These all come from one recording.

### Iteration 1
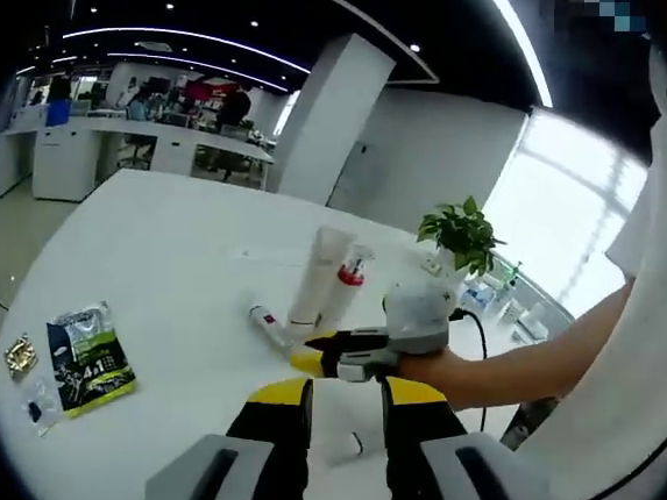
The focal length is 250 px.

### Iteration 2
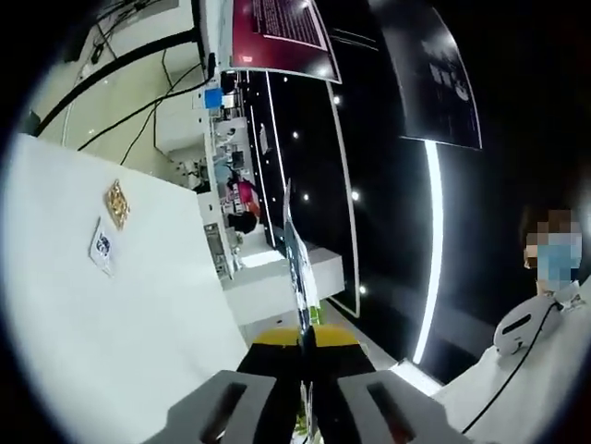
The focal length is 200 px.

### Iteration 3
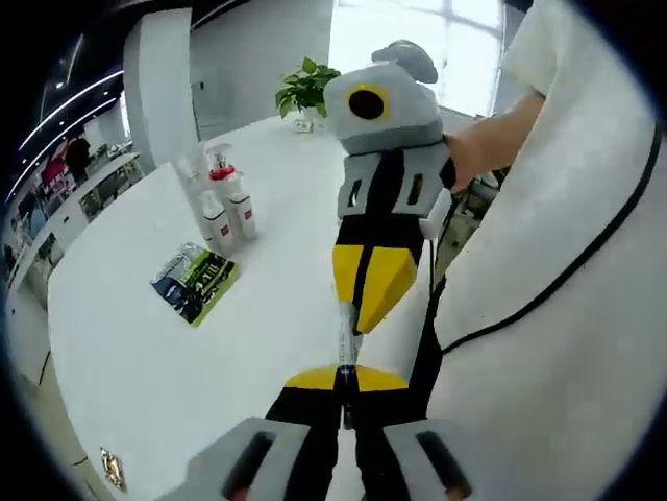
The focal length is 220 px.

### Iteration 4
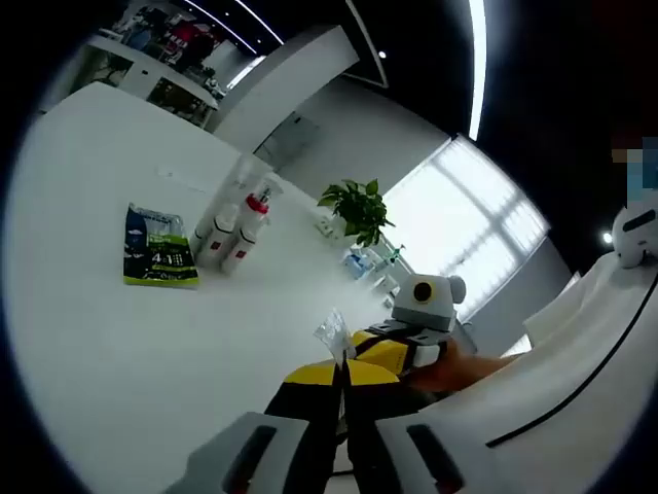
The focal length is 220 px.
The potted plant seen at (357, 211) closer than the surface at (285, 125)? Yes
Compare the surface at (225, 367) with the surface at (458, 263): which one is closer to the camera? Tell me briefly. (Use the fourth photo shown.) It looks like the surface at (225, 367) is nearer.
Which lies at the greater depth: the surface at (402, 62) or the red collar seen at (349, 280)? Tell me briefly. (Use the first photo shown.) The more distant is the surface at (402, 62).
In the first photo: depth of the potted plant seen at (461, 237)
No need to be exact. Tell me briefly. About 36 inches.
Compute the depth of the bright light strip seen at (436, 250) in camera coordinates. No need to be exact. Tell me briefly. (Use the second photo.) Looks like 61 inches.
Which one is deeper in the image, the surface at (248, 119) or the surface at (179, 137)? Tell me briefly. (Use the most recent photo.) The surface at (248, 119) lies farther out.
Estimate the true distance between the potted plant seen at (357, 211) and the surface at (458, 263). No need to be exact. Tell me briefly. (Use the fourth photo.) I get 67 inches.
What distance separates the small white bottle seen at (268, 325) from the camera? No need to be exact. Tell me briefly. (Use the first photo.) The small white bottle seen at (268, 325) sits about 14 inches away.
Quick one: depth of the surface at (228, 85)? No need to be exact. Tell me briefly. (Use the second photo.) The depth is 137 inches.
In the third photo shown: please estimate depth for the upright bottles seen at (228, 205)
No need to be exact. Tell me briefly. I'd estimate 12 inches.
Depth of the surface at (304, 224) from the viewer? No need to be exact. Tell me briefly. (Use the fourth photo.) Maybe 37 inches.
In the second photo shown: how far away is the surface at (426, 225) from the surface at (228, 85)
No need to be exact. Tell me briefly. 199 inches
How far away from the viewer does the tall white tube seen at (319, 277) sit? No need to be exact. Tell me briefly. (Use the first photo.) Roughly 13 inches.
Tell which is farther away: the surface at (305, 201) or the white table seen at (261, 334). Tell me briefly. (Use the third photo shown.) I think the surface at (305, 201).
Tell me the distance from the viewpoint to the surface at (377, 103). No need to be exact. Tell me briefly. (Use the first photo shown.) It's roughly 140 inches from the lens.
